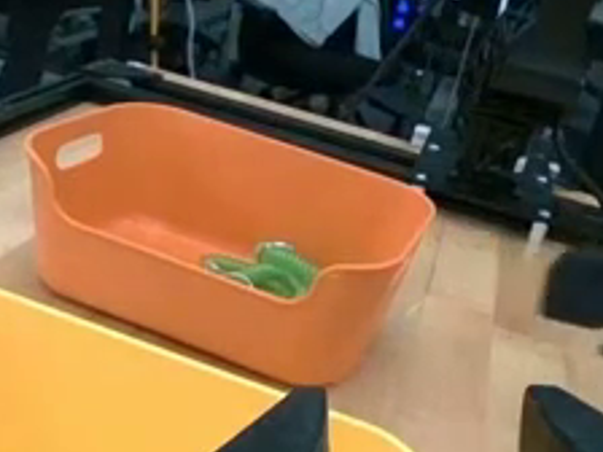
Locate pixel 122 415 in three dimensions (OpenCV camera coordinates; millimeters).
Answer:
(-61, 65, 294)

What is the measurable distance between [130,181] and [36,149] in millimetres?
103

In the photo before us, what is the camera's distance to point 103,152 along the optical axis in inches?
21.48

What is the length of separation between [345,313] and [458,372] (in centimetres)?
10.6

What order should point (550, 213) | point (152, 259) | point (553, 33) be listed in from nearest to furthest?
point (152, 259), point (553, 33), point (550, 213)

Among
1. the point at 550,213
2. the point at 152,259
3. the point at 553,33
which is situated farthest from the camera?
the point at 550,213

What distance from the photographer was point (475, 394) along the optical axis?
474 mm

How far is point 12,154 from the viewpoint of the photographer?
66.5 cm

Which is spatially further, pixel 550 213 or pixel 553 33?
pixel 550 213

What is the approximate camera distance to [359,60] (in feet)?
8.563

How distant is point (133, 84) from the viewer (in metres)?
0.866

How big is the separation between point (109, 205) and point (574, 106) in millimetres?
372

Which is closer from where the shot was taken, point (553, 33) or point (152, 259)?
point (152, 259)

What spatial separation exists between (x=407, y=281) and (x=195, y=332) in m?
0.203

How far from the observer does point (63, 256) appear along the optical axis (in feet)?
1.492

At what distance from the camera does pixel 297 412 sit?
9.3 cm

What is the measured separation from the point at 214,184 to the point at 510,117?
0.276m

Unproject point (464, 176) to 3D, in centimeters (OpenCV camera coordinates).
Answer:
(14.2, -4.3, 75.8)

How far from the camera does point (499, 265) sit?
2.195ft

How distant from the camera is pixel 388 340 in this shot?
0.515 metres

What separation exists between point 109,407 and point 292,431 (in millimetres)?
222

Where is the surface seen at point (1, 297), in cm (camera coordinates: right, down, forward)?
(-10.2, 2.5, 29.8)
